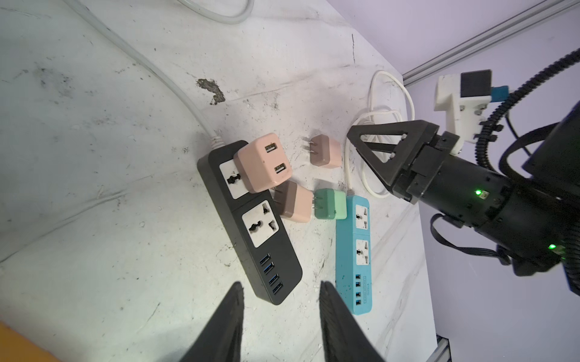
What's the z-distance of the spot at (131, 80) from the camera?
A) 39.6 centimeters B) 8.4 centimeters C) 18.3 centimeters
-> C)
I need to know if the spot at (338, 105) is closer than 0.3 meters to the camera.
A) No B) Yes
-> A)
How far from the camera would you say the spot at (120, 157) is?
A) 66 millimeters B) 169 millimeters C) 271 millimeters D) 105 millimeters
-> B)
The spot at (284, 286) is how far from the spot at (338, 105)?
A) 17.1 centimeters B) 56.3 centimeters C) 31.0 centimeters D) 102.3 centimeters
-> C)
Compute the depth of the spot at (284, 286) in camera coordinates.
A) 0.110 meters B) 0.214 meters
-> B)
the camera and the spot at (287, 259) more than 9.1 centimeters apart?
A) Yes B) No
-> A)
